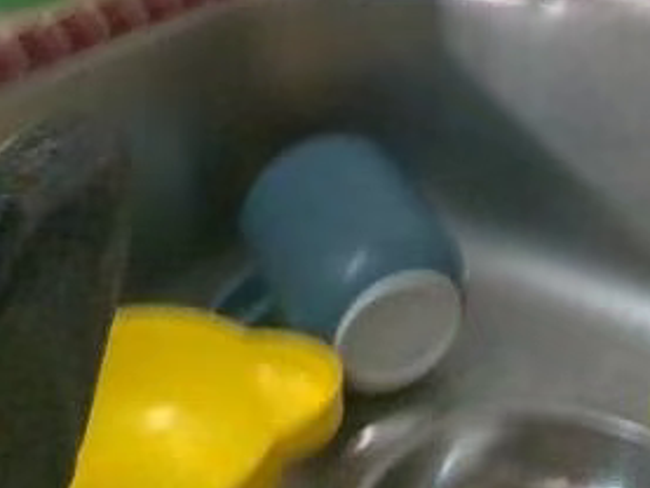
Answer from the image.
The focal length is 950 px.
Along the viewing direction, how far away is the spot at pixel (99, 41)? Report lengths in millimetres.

I'd say 368 millimetres.

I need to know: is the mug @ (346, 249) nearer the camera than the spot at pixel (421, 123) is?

yes

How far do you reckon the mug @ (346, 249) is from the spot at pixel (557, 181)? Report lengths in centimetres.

About 11.2 centimetres.

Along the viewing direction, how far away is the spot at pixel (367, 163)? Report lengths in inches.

That's 16.6 inches.

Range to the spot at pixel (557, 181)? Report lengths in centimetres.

Approximately 43.1 centimetres.

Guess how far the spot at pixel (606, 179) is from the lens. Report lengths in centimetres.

Somewhere near 41.3 centimetres.

